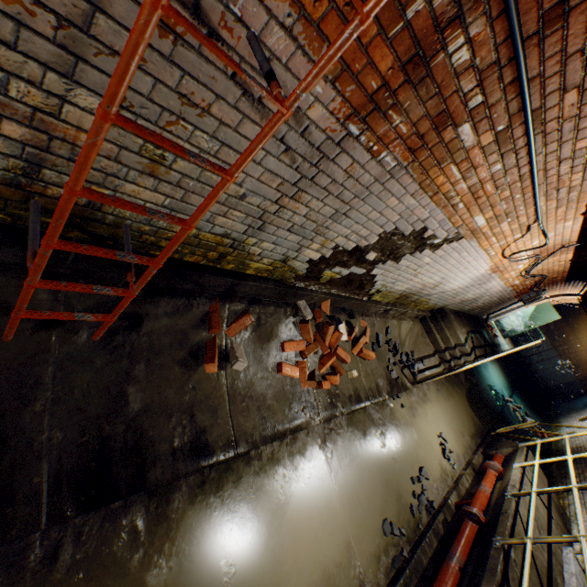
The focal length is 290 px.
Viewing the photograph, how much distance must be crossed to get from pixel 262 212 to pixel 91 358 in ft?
4.94

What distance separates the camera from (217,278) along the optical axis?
98.7 inches

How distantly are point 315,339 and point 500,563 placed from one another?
9.42 feet

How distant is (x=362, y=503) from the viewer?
338 centimetres

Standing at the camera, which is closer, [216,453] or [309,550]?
[216,453]

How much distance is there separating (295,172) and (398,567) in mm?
4225

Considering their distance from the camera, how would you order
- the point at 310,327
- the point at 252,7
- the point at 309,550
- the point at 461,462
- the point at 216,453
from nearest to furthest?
1. the point at 252,7
2. the point at 216,453
3. the point at 309,550
4. the point at 310,327
5. the point at 461,462

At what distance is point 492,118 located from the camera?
1898mm

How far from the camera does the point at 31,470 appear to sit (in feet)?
5.18

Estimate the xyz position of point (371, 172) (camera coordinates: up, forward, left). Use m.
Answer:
(0.85, 2.07, -0.55)

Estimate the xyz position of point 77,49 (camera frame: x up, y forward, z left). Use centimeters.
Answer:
(86, 104, 76)

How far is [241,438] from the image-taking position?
8.39ft

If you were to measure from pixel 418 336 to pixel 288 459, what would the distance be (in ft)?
15.1

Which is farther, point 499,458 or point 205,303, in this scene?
point 499,458

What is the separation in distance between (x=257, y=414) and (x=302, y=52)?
2689 millimetres

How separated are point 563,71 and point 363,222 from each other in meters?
1.46

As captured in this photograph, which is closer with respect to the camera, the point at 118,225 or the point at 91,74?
the point at 91,74

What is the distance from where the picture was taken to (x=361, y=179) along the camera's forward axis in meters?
2.10

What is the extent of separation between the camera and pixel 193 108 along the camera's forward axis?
133cm

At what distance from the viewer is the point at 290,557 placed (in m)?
2.48

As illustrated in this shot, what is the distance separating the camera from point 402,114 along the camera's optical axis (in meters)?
1.69

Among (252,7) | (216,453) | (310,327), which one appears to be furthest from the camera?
(310,327)

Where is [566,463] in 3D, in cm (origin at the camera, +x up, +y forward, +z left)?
(-467, 806, -750)
